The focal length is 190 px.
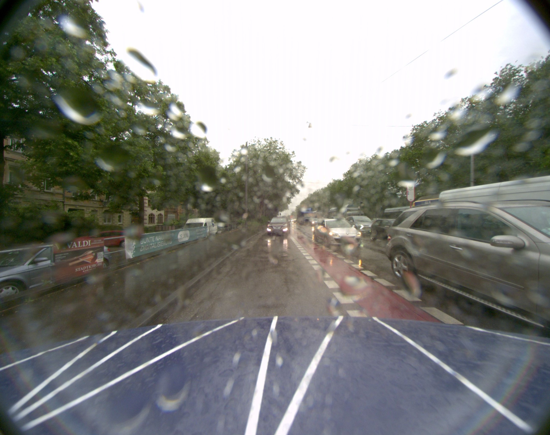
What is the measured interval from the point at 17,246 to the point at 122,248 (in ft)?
55.8

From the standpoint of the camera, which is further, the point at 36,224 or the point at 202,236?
the point at 36,224

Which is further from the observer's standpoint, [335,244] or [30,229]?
[30,229]

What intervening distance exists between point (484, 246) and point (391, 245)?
2431mm

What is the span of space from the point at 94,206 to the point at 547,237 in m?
40.1

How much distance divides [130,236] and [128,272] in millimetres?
14248

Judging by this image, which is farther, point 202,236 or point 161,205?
point 161,205

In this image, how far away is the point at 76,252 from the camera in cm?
440

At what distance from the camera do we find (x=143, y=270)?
19.9 feet

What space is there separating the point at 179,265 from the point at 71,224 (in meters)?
20.0

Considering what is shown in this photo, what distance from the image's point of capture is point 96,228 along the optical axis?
20512 millimetres

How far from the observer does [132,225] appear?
36127mm

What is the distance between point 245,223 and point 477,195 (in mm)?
21940

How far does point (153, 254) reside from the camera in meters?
7.27

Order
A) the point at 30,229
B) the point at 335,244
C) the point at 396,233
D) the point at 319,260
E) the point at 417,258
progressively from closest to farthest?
the point at 417,258, the point at 396,233, the point at 319,260, the point at 335,244, the point at 30,229

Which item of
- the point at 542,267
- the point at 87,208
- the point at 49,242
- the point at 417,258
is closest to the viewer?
the point at 542,267

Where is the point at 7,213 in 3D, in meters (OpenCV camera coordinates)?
(-13.90, -0.29, 9.98)

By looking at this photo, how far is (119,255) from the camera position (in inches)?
222

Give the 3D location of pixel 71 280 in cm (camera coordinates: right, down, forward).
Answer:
(-455, 135, 429)

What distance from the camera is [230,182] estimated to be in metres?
38.3

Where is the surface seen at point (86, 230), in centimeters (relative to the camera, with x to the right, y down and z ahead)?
(-1950, 114, 1989)

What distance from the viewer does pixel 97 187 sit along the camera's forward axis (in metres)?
9.79

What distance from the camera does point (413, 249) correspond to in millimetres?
4057
